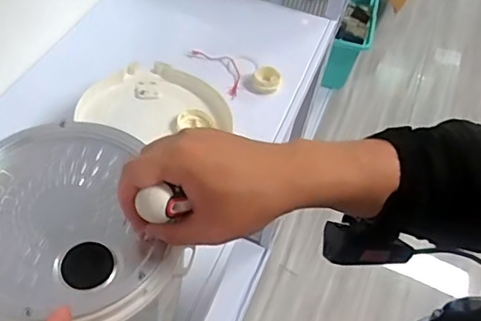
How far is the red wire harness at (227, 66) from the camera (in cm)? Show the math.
Edges: (189, 50), (236, 96)
Actual size ≈ 10.6 cm
Size in the image = √((236 − 189)² + (96 − 50)²) = 66 px
Focal length ≈ 540 px
Depth = focal length × actual size ÷ size in the image = 540 × 10.6 ÷ 66 = 86.7 cm
